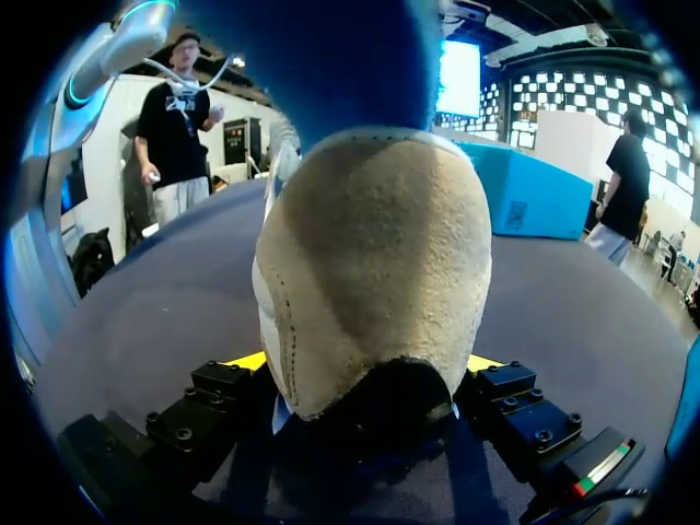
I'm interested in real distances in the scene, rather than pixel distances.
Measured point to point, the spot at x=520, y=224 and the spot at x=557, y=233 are 12.7 cm apart.
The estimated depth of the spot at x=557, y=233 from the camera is 34.2 cm.
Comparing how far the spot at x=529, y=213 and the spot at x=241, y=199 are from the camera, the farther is the spot at x=241, y=199.
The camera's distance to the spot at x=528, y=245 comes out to 30.4 cm.
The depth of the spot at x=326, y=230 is 5.3 cm.
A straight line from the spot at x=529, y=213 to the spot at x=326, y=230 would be 39.9 cm long.
